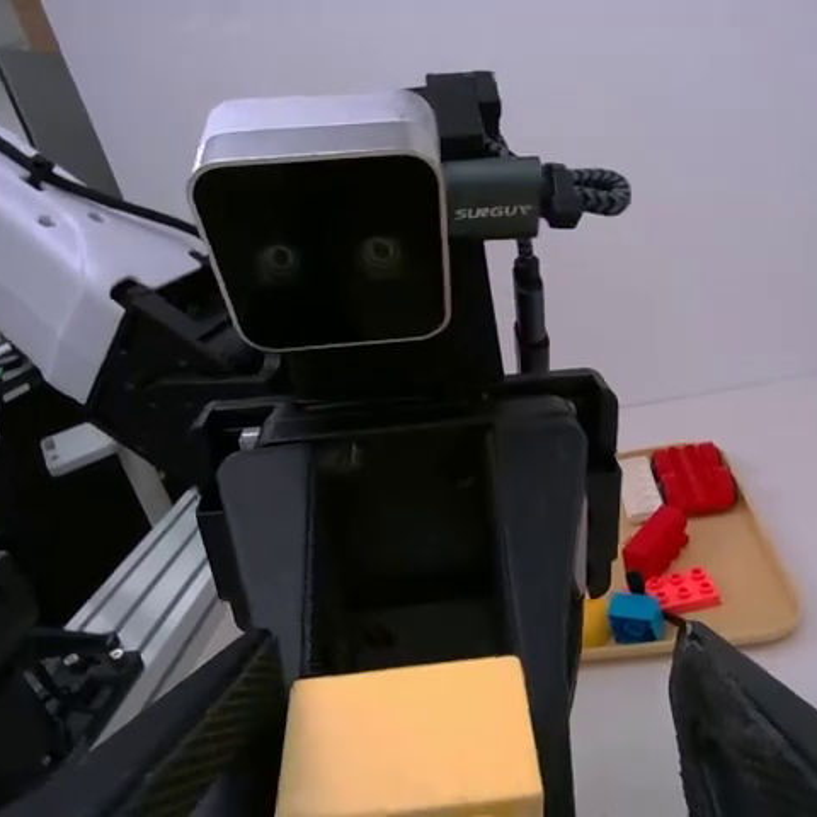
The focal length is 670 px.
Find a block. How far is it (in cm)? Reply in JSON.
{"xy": [412, 741], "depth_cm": 8.5}
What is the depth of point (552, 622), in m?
0.110
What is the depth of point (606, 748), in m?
0.394
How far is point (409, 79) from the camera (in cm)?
66.3
